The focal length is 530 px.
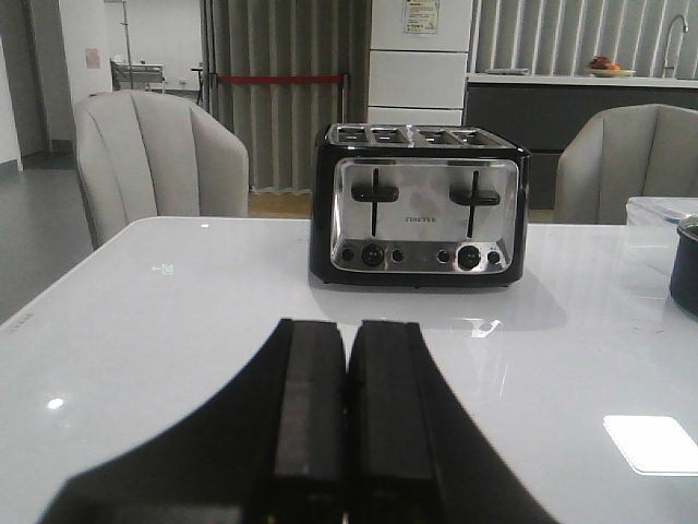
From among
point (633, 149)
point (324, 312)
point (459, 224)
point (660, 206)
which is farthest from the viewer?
point (633, 149)

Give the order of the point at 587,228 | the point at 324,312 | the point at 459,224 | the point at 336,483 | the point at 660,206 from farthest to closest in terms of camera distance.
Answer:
1. the point at 587,228
2. the point at 660,206
3. the point at 459,224
4. the point at 324,312
5. the point at 336,483

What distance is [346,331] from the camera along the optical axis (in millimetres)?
552

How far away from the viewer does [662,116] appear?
5.550 feet

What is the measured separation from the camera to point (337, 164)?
1.989 feet

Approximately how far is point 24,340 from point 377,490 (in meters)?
0.56

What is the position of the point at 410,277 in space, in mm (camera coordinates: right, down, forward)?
(72, 48, 637)

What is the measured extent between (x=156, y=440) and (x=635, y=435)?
1.430 feet

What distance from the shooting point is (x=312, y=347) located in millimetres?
105

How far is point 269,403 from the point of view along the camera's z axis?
0.276 feet

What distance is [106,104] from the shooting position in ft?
4.86

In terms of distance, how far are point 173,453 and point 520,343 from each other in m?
0.52

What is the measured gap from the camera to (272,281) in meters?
0.67

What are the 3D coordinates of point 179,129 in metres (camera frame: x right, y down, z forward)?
(-0.520, -0.330, 1.636)

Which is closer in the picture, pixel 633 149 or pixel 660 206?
pixel 660 206

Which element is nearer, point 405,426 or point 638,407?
point 405,426

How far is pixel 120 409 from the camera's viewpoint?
0.42 metres

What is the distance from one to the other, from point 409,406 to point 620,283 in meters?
0.69

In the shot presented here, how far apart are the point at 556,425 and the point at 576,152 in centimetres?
144.2

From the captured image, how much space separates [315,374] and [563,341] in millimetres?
508

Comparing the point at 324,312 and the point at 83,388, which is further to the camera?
the point at 324,312

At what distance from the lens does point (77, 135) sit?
1.40m

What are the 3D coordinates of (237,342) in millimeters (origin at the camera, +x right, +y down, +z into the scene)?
(-111, 103, 527)
